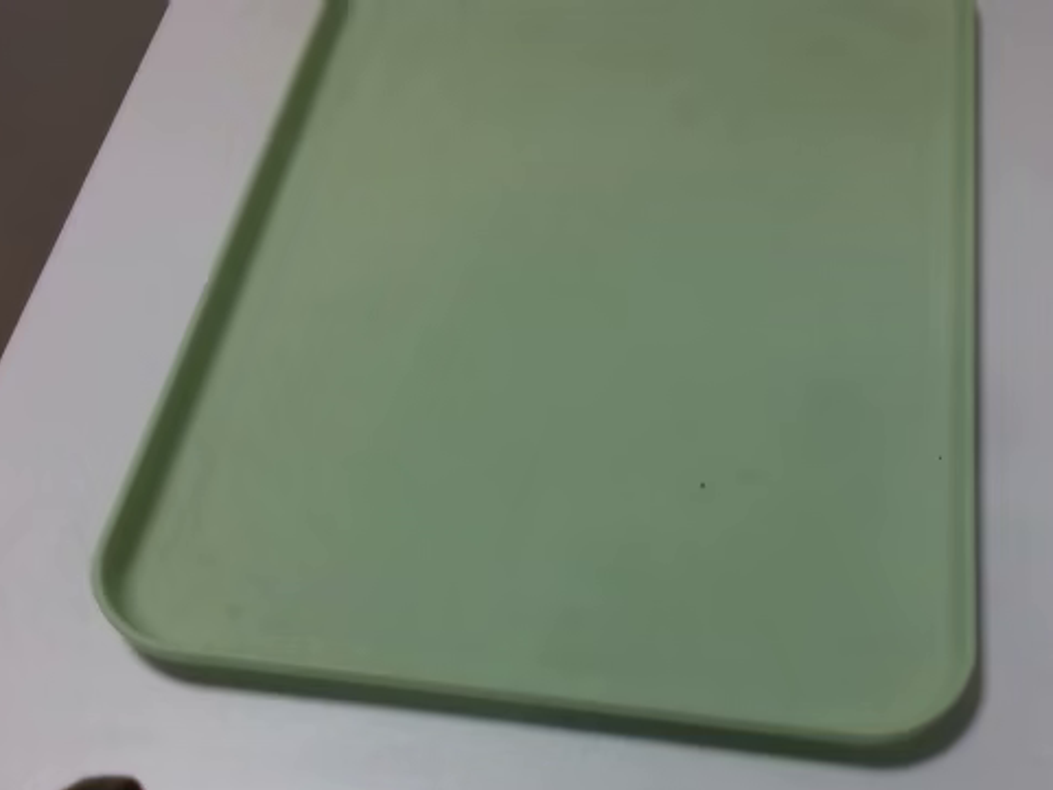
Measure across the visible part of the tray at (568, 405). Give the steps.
True size ≈ 27.5 cm
Opposite edges: (174, 374), (973, 374)
Size in the image = 973 − 174 = 799 px
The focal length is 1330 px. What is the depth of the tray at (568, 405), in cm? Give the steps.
Distance = focal length × true size ÷ size in the image = 1330 × 27.5 ÷ 799 = 45.8 cm
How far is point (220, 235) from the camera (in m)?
0.511
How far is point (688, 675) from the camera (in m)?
0.398
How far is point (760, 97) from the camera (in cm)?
54.8
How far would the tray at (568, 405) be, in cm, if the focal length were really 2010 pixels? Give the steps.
Distance = focal length × true size ÷ size in the image = 2010 × 27.5 ÷ 799 = 69.2 cm
